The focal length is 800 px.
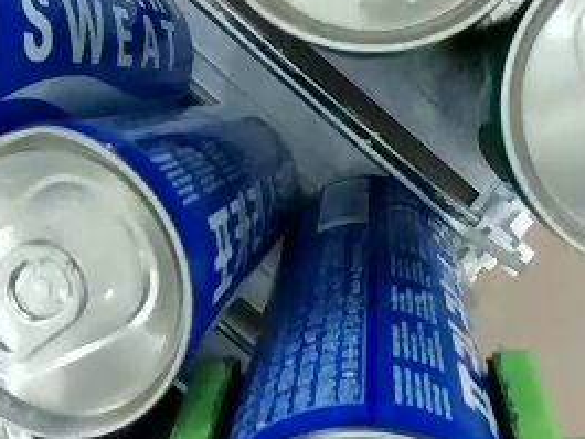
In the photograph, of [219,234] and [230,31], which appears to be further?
[230,31]

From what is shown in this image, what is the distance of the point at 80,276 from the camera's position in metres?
0.12

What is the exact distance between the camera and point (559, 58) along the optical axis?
10.8 cm

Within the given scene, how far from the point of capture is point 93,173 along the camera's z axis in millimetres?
122

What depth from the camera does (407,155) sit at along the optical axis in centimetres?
25.0

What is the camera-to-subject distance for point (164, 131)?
0.15 metres

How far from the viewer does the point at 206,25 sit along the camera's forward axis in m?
0.25

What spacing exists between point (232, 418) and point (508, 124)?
2.66 inches

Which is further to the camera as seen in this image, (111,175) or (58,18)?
(58,18)

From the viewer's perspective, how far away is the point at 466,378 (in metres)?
0.13

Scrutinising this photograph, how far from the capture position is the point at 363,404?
0.369ft

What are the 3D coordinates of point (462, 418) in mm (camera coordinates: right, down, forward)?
(25, 30, 115)

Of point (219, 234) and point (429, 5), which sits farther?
point (219, 234)

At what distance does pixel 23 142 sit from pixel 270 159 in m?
0.09

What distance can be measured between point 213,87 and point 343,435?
0.538 feet

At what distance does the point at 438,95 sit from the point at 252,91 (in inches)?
2.32

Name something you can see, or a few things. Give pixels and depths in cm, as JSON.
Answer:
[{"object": "blue can", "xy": [365, 384], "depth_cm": 11.7}]

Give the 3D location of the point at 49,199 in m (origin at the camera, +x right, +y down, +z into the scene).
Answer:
(-0.039, -0.003, 0.124)
